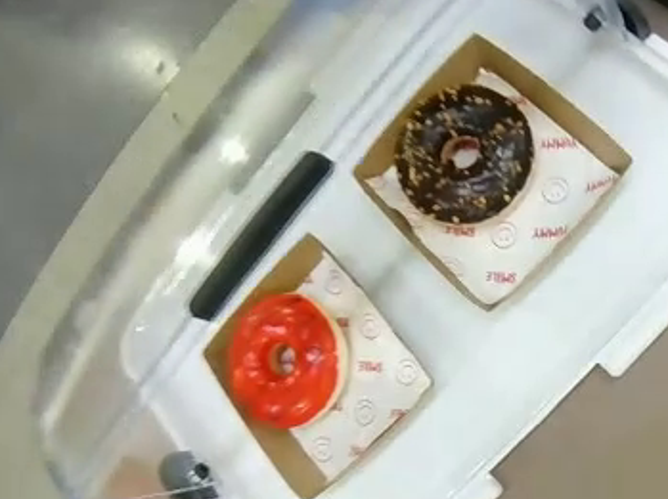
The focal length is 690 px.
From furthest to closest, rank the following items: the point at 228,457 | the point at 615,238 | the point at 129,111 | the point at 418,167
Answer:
the point at 129,111 → the point at 228,457 → the point at 418,167 → the point at 615,238

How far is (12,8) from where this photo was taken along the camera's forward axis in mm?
2430

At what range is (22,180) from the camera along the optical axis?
85.78 inches

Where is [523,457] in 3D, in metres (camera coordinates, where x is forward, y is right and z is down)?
(0.421, 0.121, 0.134)

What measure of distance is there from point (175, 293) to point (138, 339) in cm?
4.0

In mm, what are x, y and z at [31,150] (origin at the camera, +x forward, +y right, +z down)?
(2182, -1023, -342)

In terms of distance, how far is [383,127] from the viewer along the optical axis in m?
0.48

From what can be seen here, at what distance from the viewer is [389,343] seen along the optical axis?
46.9 cm

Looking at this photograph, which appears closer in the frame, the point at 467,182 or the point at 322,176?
the point at 322,176

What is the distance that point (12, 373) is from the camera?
6.544ft

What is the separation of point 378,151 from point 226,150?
156 mm

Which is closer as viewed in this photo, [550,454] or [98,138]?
[550,454]

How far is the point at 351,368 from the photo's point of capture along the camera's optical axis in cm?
48.1

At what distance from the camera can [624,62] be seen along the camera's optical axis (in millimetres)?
412

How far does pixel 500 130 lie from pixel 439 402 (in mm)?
182

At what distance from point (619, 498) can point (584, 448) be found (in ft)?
0.13

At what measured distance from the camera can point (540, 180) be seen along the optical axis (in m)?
0.43

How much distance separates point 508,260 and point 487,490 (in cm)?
14.7

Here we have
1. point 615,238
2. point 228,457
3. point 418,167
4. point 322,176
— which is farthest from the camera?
point 228,457

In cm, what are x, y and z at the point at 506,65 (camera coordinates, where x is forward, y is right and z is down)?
(43.5, 11.0, -12.2)

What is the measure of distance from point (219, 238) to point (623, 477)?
28.4cm

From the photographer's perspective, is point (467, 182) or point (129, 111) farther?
point (129, 111)

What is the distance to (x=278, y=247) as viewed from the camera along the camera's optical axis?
52.5 centimetres
